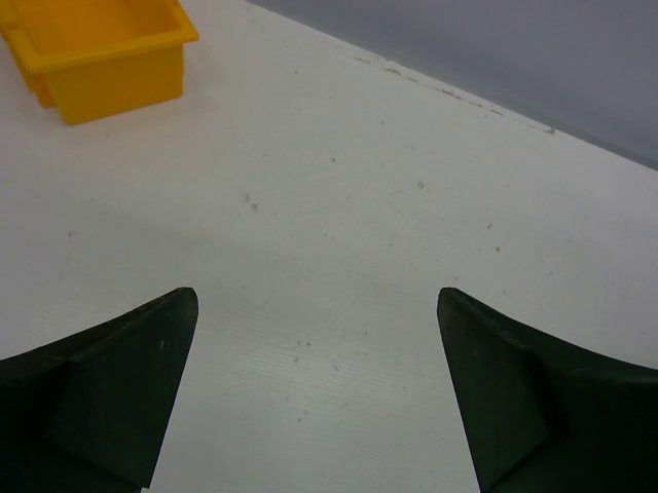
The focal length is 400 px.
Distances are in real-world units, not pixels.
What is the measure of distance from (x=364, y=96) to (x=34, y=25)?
31.8 cm

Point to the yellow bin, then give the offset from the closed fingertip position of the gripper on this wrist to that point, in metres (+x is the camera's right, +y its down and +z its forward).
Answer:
[103, 50], offset (-0.162, -0.171, 0.143)

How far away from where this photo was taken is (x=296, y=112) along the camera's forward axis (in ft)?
1.357

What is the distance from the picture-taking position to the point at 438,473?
1.087 ft

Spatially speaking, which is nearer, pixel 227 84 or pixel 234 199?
pixel 234 199

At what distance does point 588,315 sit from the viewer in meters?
0.446

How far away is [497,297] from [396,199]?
5.72 inches

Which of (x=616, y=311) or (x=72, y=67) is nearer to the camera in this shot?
(x=72, y=67)

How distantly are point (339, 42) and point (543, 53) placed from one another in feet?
0.833

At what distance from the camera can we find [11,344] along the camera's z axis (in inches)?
10.62

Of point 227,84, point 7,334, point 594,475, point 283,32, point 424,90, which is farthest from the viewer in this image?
point 424,90

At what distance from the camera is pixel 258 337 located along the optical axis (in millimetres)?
324

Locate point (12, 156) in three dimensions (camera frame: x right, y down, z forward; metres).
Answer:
(-0.255, -0.073, 0.313)

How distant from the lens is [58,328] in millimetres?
282

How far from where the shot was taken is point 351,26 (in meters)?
0.492

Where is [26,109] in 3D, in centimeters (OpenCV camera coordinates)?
(-25.7, -11.7, 32.9)

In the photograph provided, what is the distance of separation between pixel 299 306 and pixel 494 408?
252 mm

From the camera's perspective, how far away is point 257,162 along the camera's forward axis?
379 mm
